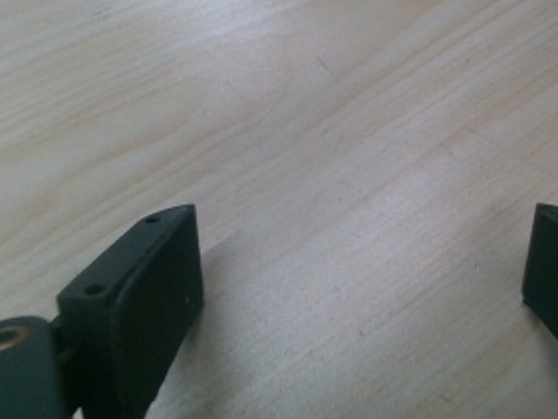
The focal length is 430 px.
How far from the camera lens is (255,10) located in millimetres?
159

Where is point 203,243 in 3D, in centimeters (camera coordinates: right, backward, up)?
(-2.1, -12.3, -0.9)

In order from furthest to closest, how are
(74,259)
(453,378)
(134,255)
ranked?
1. (74,259)
2. (453,378)
3. (134,255)

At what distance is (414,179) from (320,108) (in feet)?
0.125

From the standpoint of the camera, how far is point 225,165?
13.2 centimetres

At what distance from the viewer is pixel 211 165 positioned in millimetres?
132

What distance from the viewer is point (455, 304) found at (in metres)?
0.108

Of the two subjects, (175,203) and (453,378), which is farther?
(175,203)

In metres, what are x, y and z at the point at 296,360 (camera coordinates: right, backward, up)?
(0.005, -0.106, -0.037)

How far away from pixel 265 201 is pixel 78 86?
0.079 meters

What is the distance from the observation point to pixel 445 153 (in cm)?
12.7

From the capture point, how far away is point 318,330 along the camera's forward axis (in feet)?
0.357

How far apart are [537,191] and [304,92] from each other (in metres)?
0.078

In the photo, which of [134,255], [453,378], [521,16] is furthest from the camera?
[521,16]

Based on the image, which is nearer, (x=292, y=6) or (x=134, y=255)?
(x=134, y=255)

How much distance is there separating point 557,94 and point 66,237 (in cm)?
15.7

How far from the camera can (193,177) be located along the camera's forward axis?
13.1 centimetres

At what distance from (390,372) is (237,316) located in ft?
0.133

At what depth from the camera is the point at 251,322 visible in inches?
4.38

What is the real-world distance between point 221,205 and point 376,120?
55 millimetres

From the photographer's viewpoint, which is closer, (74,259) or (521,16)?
(74,259)

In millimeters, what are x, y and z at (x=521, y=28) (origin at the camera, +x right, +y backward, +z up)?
(86, -144, 65)

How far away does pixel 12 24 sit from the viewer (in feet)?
0.545
